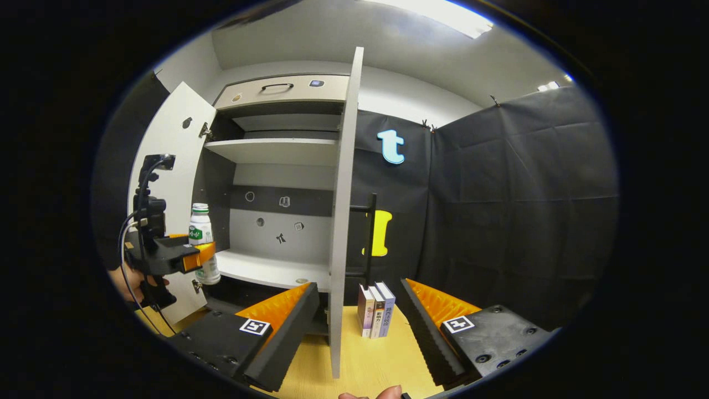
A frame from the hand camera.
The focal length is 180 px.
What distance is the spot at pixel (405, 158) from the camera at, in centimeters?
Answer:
117.9 cm
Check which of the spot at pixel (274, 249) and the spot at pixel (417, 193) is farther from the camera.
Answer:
The spot at pixel (417, 193)
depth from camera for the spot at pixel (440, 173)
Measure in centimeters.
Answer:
113.9 cm
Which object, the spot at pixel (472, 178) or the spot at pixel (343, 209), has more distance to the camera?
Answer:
The spot at pixel (472, 178)
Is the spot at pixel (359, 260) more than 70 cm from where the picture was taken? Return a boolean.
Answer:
True
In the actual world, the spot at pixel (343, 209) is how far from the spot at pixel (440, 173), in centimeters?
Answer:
115.0 cm
